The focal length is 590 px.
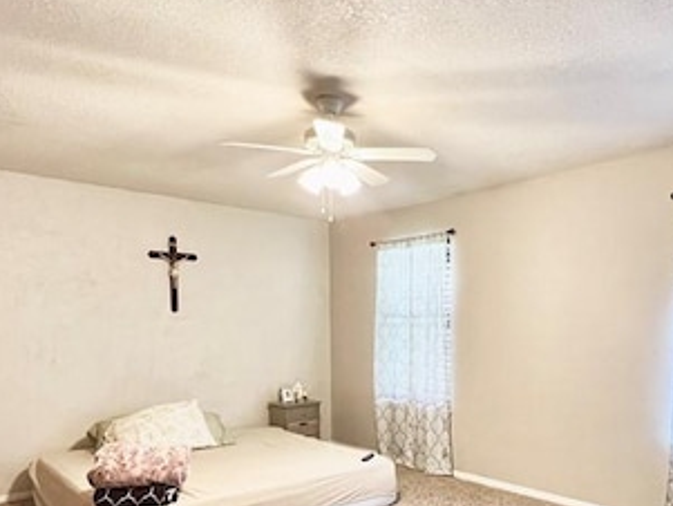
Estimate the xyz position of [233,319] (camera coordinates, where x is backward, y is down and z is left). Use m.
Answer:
(-5.69, 0.65, 0.91)

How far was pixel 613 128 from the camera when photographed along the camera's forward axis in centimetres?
327

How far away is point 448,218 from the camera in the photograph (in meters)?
5.02

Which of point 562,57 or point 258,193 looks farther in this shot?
point 258,193

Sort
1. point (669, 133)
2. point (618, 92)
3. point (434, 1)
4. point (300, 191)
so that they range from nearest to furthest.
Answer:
point (434, 1) → point (618, 92) → point (669, 133) → point (300, 191)

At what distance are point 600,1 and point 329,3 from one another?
92 centimetres

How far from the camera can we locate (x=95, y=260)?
16.9 ft

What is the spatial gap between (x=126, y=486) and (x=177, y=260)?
2.56 meters

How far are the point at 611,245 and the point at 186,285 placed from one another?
358 centimetres

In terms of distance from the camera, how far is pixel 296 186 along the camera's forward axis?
499 cm

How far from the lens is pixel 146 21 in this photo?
2.51 meters

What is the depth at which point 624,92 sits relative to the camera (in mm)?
2778

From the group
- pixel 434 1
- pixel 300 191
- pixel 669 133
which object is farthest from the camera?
pixel 300 191

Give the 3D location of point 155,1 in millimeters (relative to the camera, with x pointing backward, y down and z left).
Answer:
(-2355, -825, 583)

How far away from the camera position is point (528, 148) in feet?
12.1

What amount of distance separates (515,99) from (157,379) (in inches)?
150

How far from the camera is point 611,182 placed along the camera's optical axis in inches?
151

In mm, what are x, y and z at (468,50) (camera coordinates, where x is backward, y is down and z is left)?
(-2497, -791, -552)

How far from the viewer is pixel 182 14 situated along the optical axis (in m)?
2.43

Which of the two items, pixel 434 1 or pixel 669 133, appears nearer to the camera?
pixel 434 1

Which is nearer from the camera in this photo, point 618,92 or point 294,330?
point 618,92

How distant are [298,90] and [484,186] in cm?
214

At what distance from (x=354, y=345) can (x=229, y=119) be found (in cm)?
300
